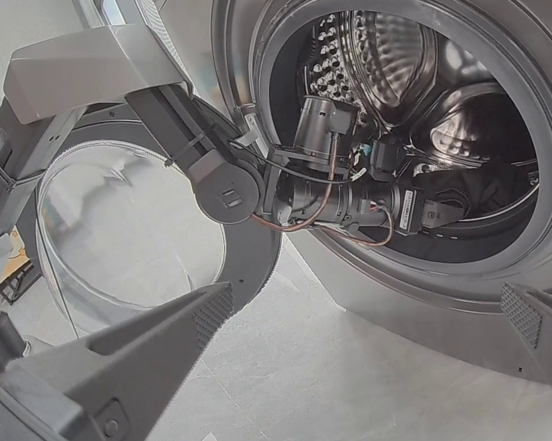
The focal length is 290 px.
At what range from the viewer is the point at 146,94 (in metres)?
0.21

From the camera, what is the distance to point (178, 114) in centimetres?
23.1

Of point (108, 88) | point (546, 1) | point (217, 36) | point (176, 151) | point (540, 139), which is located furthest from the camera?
point (217, 36)

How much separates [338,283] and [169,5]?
1.772 ft

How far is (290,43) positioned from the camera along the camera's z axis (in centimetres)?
23.4

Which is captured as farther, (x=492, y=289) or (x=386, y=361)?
(x=386, y=361)

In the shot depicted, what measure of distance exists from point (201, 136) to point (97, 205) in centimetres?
27.0

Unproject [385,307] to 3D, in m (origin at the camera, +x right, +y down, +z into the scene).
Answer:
(0.185, 0.162, 0.500)

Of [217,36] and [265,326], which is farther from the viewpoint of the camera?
[265,326]

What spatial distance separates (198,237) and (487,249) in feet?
1.23

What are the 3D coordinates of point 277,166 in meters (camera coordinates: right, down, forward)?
(0.000, -0.045, 0.248)

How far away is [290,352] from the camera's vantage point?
711 millimetres

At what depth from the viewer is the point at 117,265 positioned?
0.47 m

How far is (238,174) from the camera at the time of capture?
245 millimetres

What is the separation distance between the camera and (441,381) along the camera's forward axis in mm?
470

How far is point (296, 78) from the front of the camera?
0.32 metres

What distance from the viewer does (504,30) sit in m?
0.10

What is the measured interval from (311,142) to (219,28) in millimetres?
170

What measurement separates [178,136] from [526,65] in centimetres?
25.1

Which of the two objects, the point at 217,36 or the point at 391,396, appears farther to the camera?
the point at 391,396

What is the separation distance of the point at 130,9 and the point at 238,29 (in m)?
2.60

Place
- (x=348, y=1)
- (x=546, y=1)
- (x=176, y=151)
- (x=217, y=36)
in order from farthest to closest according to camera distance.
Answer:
(x=217, y=36), (x=176, y=151), (x=348, y=1), (x=546, y=1)

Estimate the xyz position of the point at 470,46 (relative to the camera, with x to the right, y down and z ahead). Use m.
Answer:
(0.105, -0.093, 0.115)
